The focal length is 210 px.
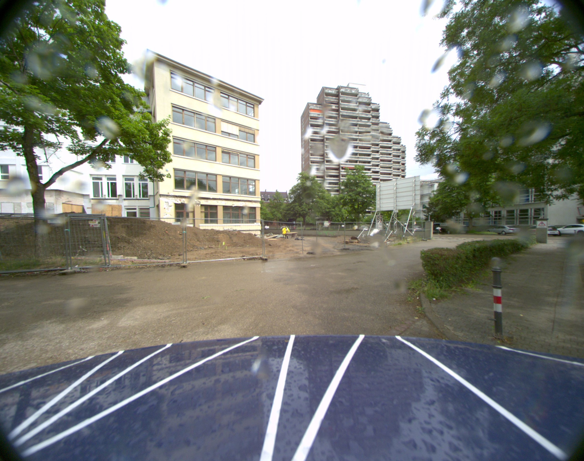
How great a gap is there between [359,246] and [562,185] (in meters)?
11.9

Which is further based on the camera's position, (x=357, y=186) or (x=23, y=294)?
(x=357, y=186)

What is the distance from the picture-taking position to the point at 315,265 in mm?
9784

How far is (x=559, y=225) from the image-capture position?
3312 cm

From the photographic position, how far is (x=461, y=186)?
31.0 feet

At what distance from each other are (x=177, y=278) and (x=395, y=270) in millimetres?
8288

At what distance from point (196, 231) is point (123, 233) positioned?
5.40 metres

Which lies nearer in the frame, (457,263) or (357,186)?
(457,263)

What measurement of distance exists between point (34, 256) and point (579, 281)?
693 inches

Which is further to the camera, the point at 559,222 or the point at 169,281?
the point at 559,222

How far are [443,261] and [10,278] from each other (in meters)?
13.1

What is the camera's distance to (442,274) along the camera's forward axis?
179 inches

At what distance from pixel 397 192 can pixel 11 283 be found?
27834 millimetres

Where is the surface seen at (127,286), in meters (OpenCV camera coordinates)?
(-5.04, 1.63, 6.25)

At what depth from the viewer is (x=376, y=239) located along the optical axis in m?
23.0

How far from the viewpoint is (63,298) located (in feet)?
16.8

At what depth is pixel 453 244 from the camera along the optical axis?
19.2 metres

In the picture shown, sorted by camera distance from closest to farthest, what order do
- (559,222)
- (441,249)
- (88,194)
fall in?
1. (441,249)
2. (88,194)
3. (559,222)

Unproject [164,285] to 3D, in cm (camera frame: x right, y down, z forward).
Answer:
(-400, 162, 636)

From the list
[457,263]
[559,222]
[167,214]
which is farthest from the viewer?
[559,222]

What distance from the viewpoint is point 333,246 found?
19460 millimetres

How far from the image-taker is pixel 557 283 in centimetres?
534

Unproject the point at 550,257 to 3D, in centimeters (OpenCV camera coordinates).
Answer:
(1209, 118, 965)
